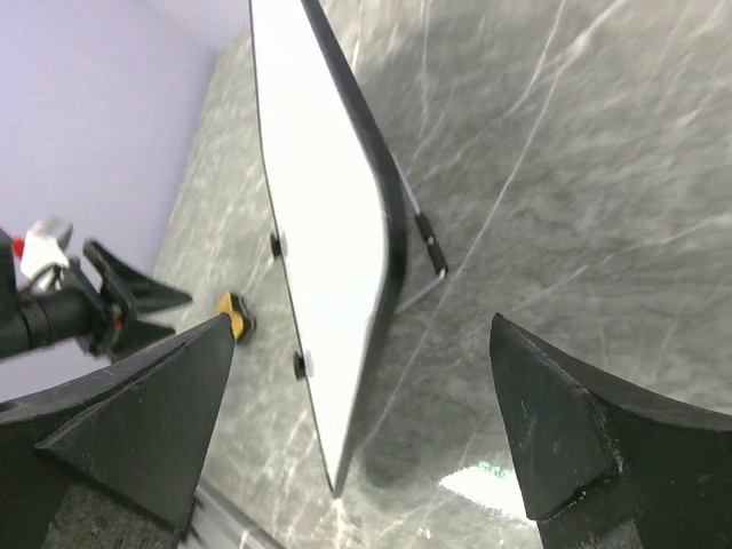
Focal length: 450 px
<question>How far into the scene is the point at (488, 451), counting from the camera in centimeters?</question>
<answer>28.8cm</answer>
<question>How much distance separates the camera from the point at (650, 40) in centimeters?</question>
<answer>28.5cm</answer>
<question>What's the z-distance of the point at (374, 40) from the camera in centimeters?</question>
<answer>50.6cm</answer>
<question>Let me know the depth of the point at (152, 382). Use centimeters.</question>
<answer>9.7cm</answer>
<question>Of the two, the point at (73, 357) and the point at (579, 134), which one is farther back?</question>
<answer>the point at (73, 357)</answer>
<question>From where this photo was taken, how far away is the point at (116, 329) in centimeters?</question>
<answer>45.9cm</answer>
